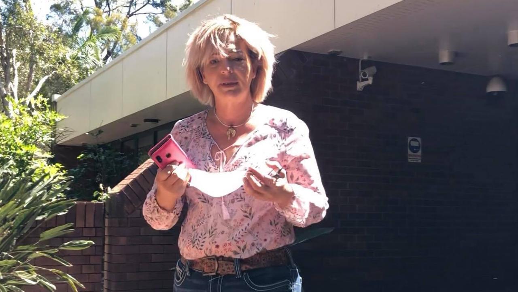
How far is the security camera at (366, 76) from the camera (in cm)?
656.2
